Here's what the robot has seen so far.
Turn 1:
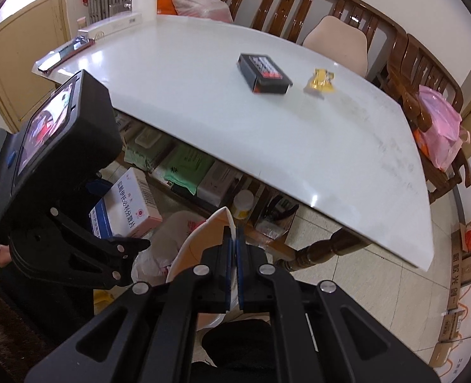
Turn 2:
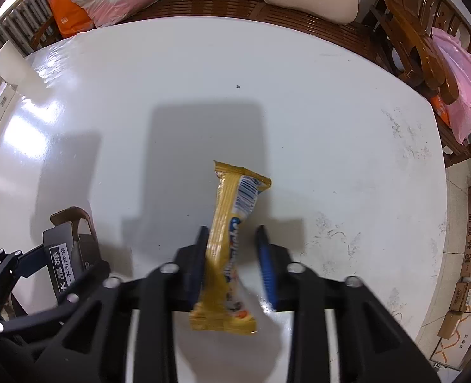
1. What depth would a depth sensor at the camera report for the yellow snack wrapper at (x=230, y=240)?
About 9.8 cm.
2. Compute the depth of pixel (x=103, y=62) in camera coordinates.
About 16.4 cm.
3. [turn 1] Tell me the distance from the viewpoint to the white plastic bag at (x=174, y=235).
About 45.8 cm.
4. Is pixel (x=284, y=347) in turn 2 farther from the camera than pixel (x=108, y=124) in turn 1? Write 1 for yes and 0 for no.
1
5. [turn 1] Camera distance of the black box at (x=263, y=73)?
About 21.8 cm.
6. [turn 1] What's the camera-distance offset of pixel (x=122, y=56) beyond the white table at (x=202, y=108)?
About 5.1 cm.
